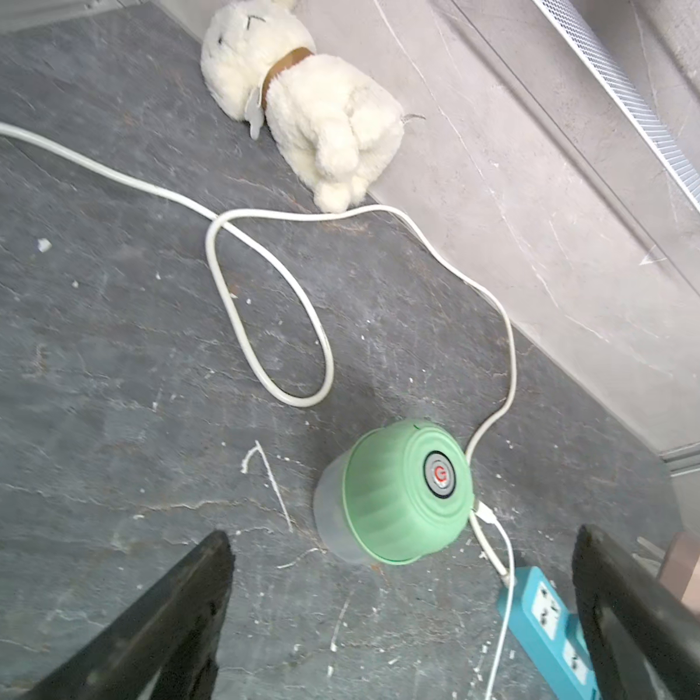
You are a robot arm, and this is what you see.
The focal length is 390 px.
After turning the image a quarter turn clockwise, would the mint green grinder sit above or below the teal power strip?
Answer:
above
If the gripper were lined up over the mint green grinder but meant to reach the teal power strip, which way should it shift in the image, right or left?
Answer:
right
Relative to the teal power strip, does the mint green grinder belong to the foreground or the background of the shot?
Answer:
the foreground
A robot ignoring depth compares the image sizes of the teal power strip and the mint green grinder. Would it underestimate or overestimate the true size of the teal power strip relative to the mint green grinder?
Answer:
underestimate
